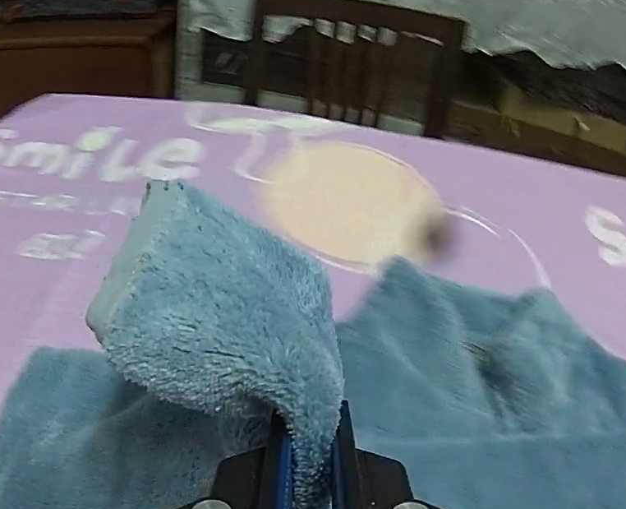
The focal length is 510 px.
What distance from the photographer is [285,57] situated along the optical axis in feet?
2.934

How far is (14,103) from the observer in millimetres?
1048

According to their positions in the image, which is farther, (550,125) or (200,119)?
(550,125)

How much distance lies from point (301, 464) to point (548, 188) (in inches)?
18.38

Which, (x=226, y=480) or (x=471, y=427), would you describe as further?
(x=471, y=427)

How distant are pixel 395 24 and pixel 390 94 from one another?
0.182 metres

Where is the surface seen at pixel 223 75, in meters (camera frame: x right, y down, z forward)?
(-0.202, -0.407, 1.084)

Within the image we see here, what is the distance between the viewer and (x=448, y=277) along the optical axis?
362mm

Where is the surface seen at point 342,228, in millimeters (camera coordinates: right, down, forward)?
(23, -20, 385)

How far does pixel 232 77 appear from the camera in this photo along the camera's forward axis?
107.8cm

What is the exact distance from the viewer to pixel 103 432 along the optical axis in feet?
0.673

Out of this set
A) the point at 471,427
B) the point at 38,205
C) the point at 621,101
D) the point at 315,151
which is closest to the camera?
the point at 471,427

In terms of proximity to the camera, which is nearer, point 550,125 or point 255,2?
point 255,2

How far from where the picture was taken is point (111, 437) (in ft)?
0.669

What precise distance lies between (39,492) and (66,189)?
0.268 metres

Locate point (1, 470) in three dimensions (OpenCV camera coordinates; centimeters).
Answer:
(-14.3, 9.7, 18.4)

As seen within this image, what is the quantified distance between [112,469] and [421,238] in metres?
0.284

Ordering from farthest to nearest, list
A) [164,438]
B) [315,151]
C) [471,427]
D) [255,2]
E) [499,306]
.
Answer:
1. [255,2]
2. [315,151]
3. [499,306]
4. [471,427]
5. [164,438]

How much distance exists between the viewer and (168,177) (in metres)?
0.400

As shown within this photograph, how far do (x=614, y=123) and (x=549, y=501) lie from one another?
108.4 centimetres

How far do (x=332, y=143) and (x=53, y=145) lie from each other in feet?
0.871

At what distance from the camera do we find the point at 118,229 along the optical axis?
34.7cm

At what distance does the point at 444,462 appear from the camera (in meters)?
0.227
